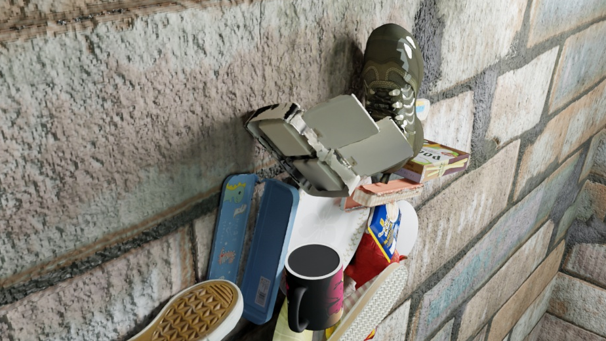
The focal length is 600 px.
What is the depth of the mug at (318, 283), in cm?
84.8
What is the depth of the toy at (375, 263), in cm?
111.3
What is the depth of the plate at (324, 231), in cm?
92.6
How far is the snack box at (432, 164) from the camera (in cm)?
109.2
